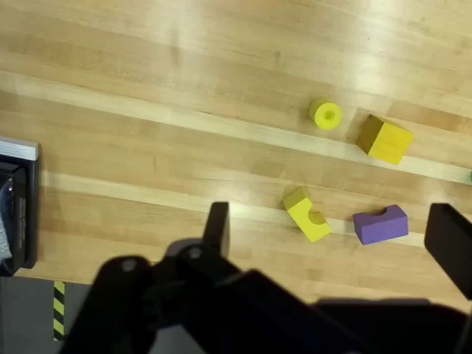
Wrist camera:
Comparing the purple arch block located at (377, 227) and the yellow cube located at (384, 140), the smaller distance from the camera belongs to the yellow cube.
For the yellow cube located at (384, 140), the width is 6.8 centimetres.
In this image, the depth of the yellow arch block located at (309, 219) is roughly 55.3 centimetres.
